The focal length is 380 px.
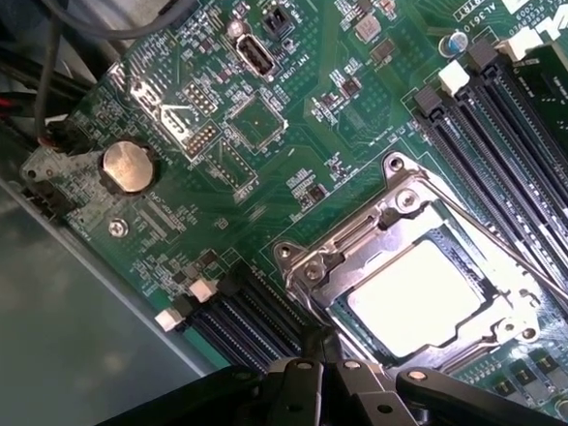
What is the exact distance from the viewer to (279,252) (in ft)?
0.521

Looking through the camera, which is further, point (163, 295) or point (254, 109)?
point (163, 295)

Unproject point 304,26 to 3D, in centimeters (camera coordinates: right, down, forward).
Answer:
(0.7, -6.5, 13.4)

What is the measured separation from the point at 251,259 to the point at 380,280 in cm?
5.4

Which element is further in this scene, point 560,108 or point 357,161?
point 357,161

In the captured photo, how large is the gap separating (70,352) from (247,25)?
158mm

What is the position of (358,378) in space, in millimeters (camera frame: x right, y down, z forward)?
(20, 44, 101)

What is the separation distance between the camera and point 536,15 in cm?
12.8

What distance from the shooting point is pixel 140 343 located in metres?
0.166

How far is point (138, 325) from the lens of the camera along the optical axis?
0.537 feet

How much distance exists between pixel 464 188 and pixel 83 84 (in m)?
0.159

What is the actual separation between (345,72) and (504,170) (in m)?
0.069

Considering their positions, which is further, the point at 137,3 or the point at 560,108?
the point at 137,3

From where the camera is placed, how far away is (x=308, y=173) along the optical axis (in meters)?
0.148

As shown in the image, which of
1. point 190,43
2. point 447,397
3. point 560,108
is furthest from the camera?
point 190,43

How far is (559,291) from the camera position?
0.150 metres

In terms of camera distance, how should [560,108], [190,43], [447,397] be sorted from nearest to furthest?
[447,397] → [560,108] → [190,43]

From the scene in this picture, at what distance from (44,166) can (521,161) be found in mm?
187

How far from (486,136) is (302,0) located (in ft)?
0.264

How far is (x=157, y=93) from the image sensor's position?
0.474ft

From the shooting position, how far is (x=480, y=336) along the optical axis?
156 millimetres

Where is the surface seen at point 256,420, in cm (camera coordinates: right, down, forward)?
(-0.7, 5.3, 9.6)

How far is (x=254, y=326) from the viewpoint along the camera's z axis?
165 mm
